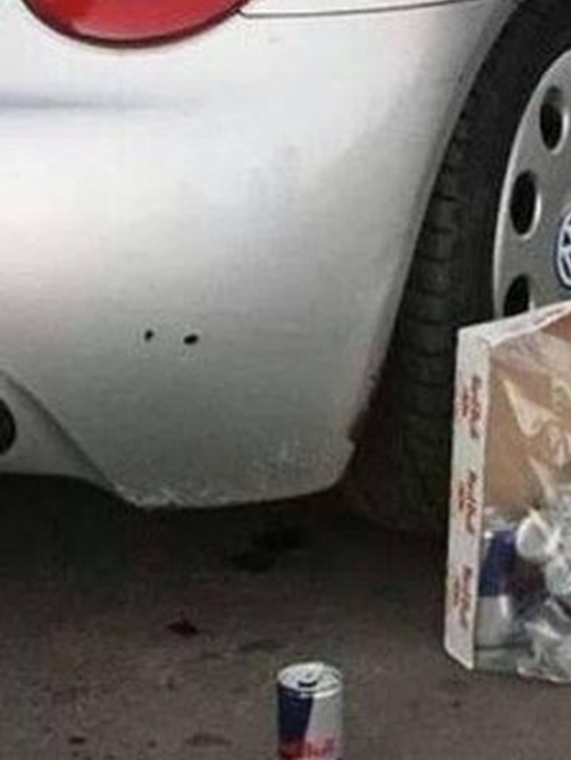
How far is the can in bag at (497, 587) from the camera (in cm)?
309.2
